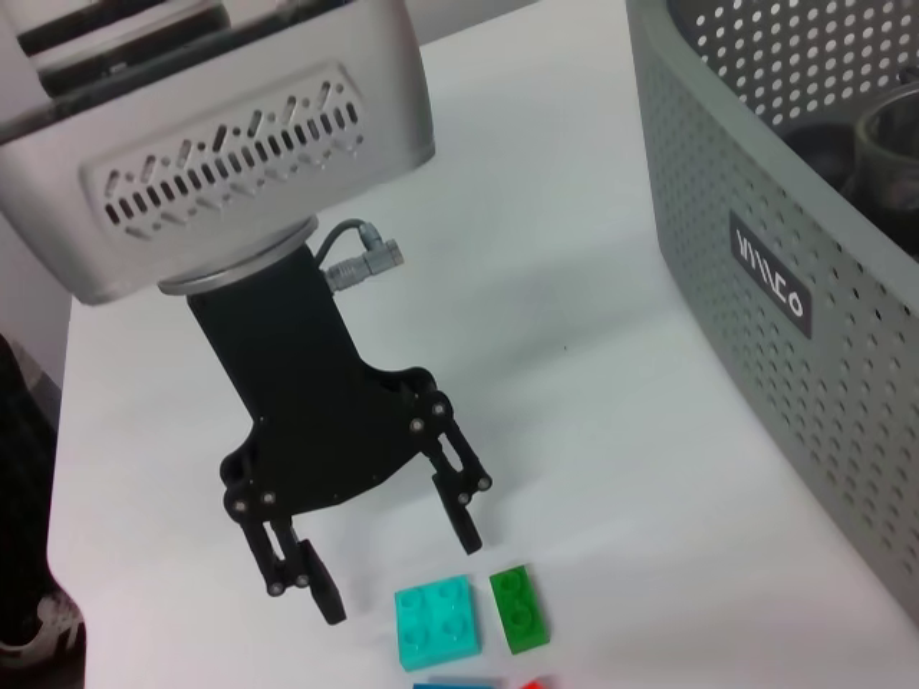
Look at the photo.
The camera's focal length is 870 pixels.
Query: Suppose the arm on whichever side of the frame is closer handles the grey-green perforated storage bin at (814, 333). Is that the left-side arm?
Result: no
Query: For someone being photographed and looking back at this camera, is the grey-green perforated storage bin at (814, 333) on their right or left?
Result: left
